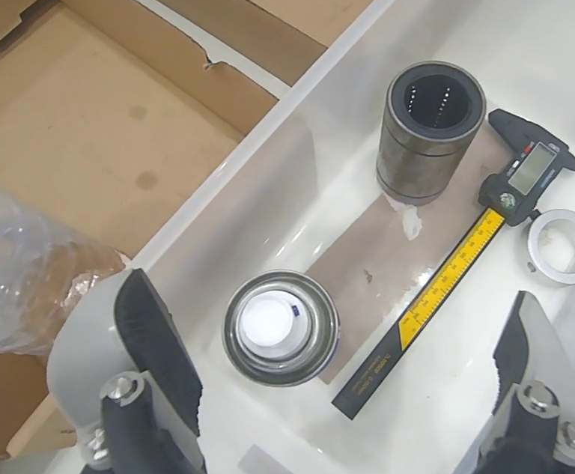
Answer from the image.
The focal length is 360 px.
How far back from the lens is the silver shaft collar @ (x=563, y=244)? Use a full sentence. From where the picture was taken, the silver shaft collar @ (x=563, y=244) is about 21.4 centimeters away.
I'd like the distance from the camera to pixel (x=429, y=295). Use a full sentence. From the lens, pixel (x=429, y=295) is about 20.7 centimeters away.
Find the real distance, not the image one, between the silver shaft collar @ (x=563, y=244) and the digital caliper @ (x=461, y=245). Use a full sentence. A straight line from the silver shaft collar @ (x=563, y=244) to the digital caliper @ (x=461, y=245) would be 7.2 centimeters long.
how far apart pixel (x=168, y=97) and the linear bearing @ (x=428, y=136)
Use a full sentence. distance from pixel (x=168, y=97) to the linear bearing @ (x=428, y=136) is roughly 20.4 centimeters
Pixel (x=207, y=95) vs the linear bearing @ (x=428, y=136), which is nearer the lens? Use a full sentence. In the comparison between pixel (x=207, y=95) and the linear bearing @ (x=428, y=136), the closer to the camera is the linear bearing @ (x=428, y=136).
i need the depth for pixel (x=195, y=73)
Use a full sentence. From where the picture was taken, pixel (x=195, y=73) is about 25.3 centimeters away.
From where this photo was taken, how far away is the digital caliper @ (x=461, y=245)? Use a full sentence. The z-distance from the camera to the digital caliper @ (x=461, y=245) is 21.6 centimeters.
